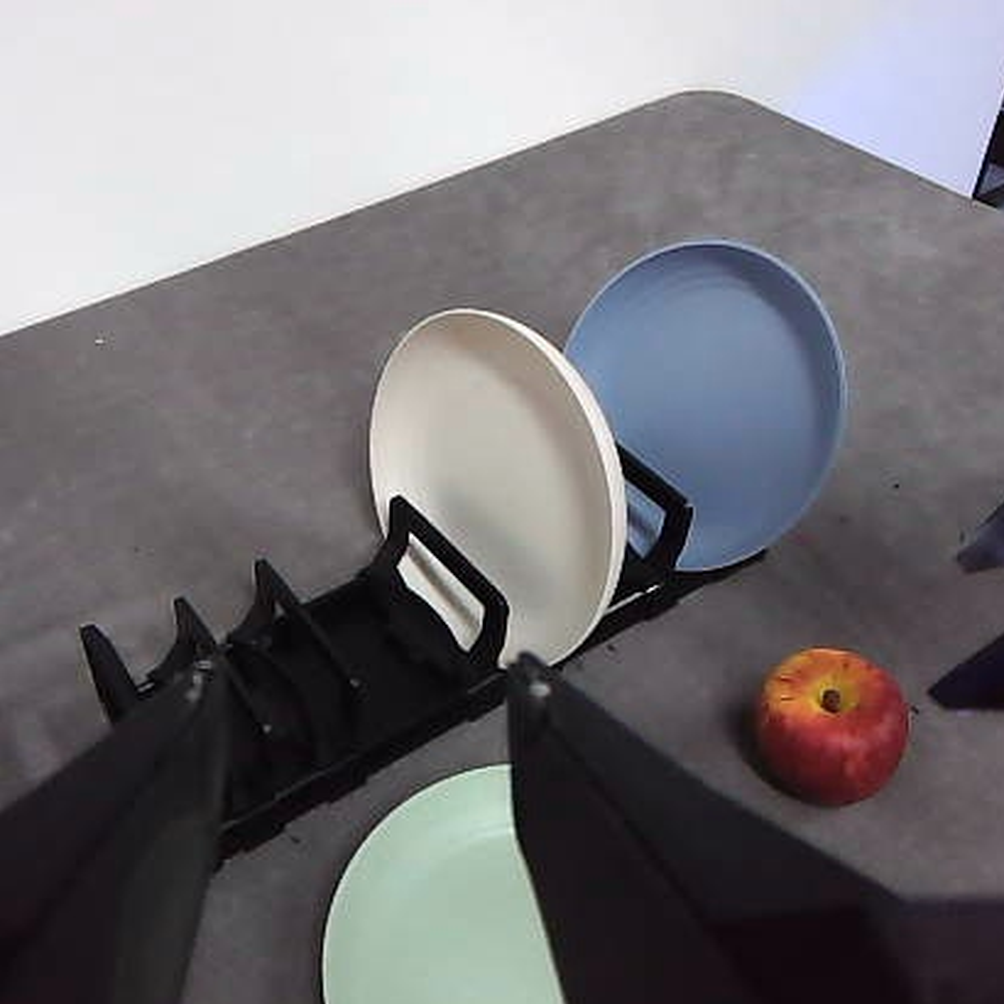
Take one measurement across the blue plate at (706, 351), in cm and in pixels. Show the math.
Physical size ≈ 18.5 cm
Opposite edges: (653, 252), (795, 520)
Size in the image = √((795 − 653)² + (520 − 252)²) = 303 px
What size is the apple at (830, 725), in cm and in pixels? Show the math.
Physical size ≈ 7.7 cm
Opposite edges: (802, 797), (858, 656)
Size in the image = √((858 − 802)² + (797 − 656)²) = 152 px
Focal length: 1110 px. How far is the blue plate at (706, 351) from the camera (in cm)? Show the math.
Depth = focal length × physical size ÷ size in the image = 1110 × 18.5 ÷ 303 = 67.8 cm
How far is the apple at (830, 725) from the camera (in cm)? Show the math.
Depth = focal length × physical size ÷ size in the image = 1110 × 7.7 ÷ 152 = 56.2 cm
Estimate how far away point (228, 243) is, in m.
0.990
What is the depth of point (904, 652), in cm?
64.7
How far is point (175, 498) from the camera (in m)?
0.762
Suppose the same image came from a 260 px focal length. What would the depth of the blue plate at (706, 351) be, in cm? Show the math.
Depth = focal length × physical size ÷ size in the image = 260 × 18.5 ÷ 303 = 15.9 cm
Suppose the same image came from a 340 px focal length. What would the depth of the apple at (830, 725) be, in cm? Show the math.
Depth = focal length × physical size ÷ size in the image = 340 × 7.7 ÷ 152 = 17.2 cm
